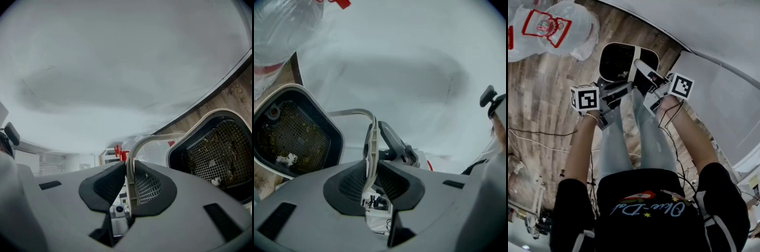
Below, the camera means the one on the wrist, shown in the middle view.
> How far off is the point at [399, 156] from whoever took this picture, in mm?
About 178mm
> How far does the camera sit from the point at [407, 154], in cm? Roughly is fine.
About 19cm
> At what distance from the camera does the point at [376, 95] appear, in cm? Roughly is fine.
About 33cm
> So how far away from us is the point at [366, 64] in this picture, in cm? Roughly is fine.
About 25cm
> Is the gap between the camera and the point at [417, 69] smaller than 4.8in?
No
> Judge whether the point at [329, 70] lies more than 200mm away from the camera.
Yes
